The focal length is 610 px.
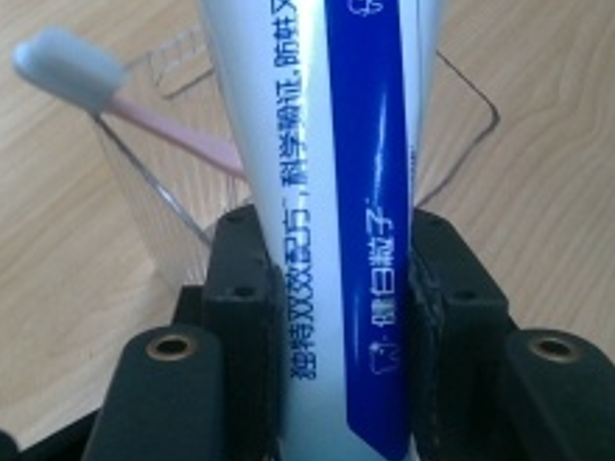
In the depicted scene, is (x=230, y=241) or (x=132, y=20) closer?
(x=230, y=241)

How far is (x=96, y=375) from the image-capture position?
259 millimetres

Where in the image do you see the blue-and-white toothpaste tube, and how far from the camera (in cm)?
(334,183), 9.0 cm

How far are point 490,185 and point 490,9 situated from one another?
138mm

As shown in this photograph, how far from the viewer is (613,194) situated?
0.332m

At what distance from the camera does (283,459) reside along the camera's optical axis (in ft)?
0.296

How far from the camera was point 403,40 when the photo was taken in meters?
0.091

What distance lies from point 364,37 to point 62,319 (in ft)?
0.745

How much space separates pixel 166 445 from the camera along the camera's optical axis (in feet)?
0.194

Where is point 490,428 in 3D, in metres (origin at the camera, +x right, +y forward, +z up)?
(0.025, 0.082, -0.027)

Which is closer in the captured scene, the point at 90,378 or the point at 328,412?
the point at 328,412

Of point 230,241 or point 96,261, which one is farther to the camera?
point 96,261

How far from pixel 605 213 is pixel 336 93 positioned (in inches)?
11.07

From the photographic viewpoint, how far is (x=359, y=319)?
0.295ft

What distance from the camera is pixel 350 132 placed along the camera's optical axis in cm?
9.0

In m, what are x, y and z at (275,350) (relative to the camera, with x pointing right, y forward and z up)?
(-0.005, 0.088, -0.018)

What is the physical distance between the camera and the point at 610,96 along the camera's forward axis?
36.9 centimetres

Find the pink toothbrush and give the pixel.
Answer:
(118, 90)

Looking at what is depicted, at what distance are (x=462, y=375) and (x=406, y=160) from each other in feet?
0.107
